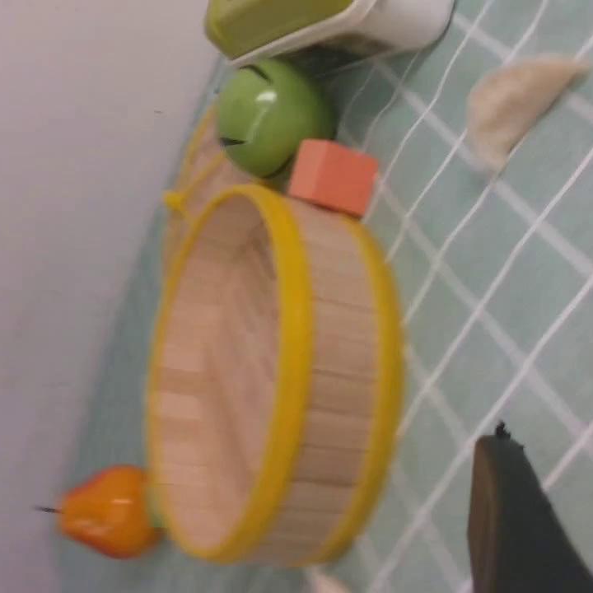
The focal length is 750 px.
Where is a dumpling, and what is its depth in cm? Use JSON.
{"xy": [520, 89], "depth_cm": 30.8}
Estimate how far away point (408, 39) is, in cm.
40.2
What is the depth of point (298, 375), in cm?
34.7
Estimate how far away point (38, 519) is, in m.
1.07
